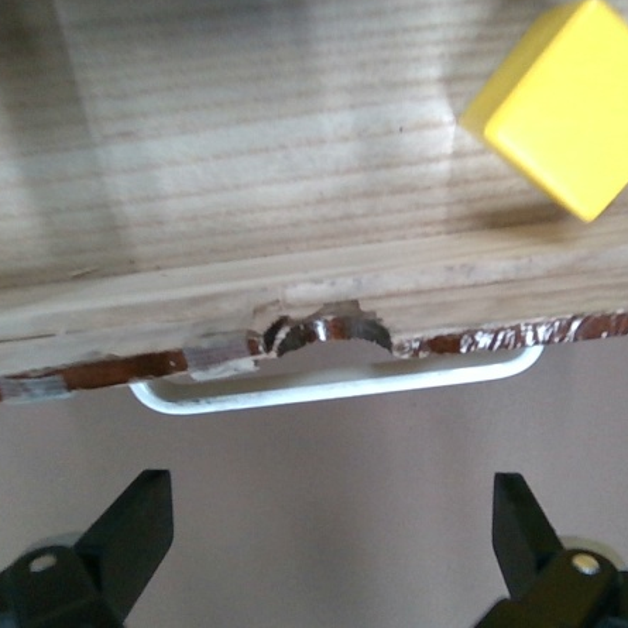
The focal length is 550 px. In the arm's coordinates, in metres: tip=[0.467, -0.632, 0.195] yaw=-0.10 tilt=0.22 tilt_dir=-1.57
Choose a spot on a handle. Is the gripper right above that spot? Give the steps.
Handle: at (336, 387)
Going straight down, the gripper lands at: (338, 402)
Error right in the image ≈ 0.000 m
Error up in the image ≈ 0.007 m
Image right, in the arm's axes = (cos(yaw), sin(yaw)) = (cos(-0.10), sin(-0.10)) = (0.995, -0.100)
Image up, in the arm's axes = (-sin(yaw), cos(yaw)) = (0.100, 0.995)
Move = error right · image right + error up · image up = 0.000 · (0.995, -0.100) + 0.007 · (0.100, 0.995) = (0.001, 0.007) m
Target = tip + move = (0.467, -0.632) + (0.001, 0.007) = (0.468, -0.625) m
Length of the move = √(0.001² + 0.007²) = 0.007 m
Lined up (within 0.02 m)? 0.007 < 0.02, so yes
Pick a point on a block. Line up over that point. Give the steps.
Block: at (582, 107)
Going straight down, the gripper lands at: (338, 402)
Error right in the image ≈ 0.079 m
Error up in the image ≈ 0.112 m
Image right, in the arm's axes = (cos(yaw), sin(yaw)) = (cos(-0.10), sin(-0.10)) = (0.995, -0.100)
Image up, in the arm's axes = (-sin(yaw), cos(yaw)) = (0.100, 0.995)
Move = error right · image right + error up · image up = 0.079 · (0.995, -0.100) + 0.112 · (0.100, 0.995) = (0.090, 0.104) m
Target = tip + move = (0.467, -0.632) + (0.090, 0.104) = (0.557, -0.528) m
Length of the move = √(0.090² + 0.104²) = 0.138 m
Lined up already (within 0.02 m)? 0.138 ≥ 0.02, so no
